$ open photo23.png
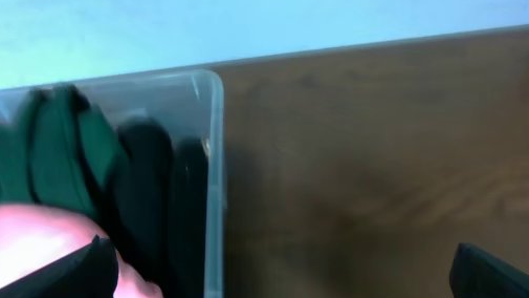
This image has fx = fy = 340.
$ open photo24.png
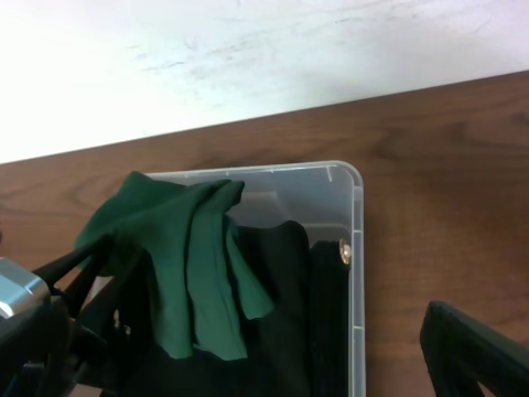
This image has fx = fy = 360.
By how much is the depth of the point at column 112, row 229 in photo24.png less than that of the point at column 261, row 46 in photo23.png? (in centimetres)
25.4 centimetres
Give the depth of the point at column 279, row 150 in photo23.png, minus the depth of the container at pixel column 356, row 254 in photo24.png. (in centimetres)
14.8 centimetres
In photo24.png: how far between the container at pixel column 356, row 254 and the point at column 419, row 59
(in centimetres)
Around 29.8 centimetres
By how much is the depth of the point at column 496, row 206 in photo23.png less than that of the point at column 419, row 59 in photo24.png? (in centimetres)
9.0 centimetres
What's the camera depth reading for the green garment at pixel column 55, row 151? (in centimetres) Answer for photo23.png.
Around 27.4 centimetres
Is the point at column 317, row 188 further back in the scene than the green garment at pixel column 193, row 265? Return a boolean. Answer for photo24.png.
True
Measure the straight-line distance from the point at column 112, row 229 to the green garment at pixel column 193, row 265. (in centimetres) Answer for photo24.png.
Around 9.1 centimetres
